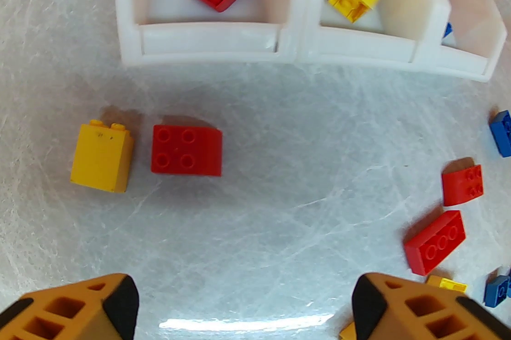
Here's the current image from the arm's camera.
(1) Approaching the yellow lego at 101,156 to sweep it apart from the red lego at 185,150: come at it from the left or right, in camera terms?
Solution: Right
(2) Would the yellow lego at 101,156 be on the left or right hand side of a person looking over the camera's shoulder?
Solution: Left
